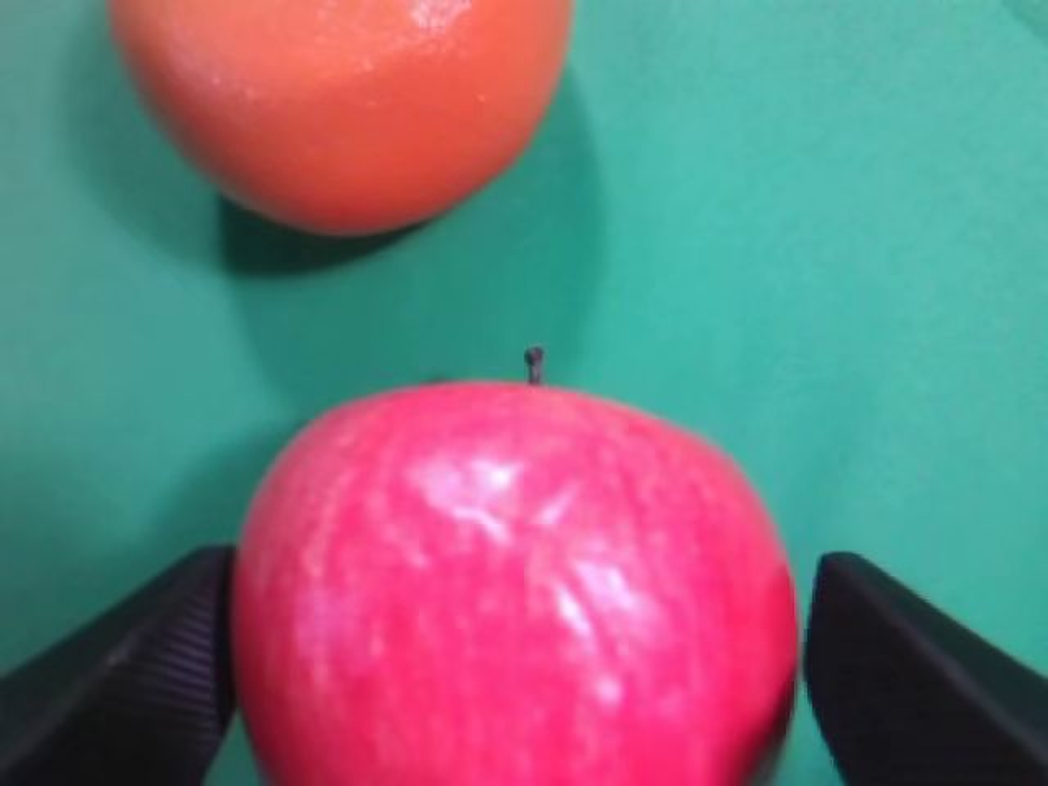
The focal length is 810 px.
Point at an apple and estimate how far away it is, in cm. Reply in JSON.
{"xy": [503, 582], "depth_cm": 8.6}
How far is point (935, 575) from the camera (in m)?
0.148
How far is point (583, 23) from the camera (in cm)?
15.7
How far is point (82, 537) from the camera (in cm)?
16.7
